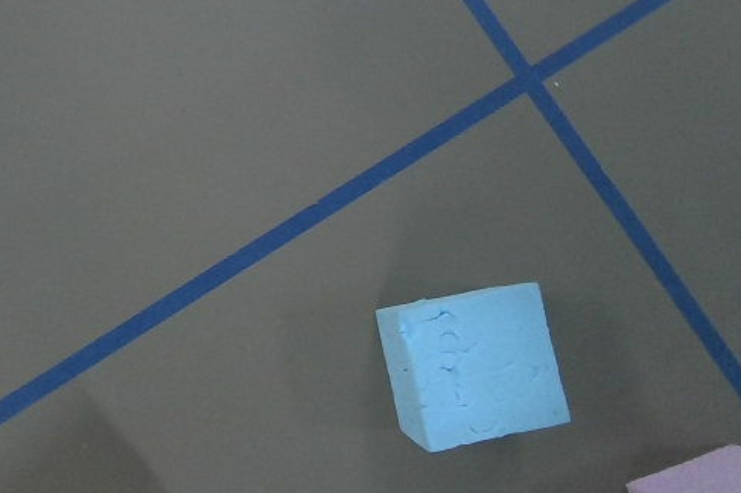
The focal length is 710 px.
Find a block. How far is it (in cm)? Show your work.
Position in the image: (472, 365)
Endpoints: (392, 384), (552, 348)
Size in pixels = √((552 - 392)² + (384 - 348)²) = 164 px
Real size ≈ 7.2 cm
Depth = focal length × real size / size in pixels = 710 × 7.2 / 164 = 31.2 cm
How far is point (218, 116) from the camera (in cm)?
36.1
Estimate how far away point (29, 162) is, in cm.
35.3
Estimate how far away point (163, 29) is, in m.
0.367
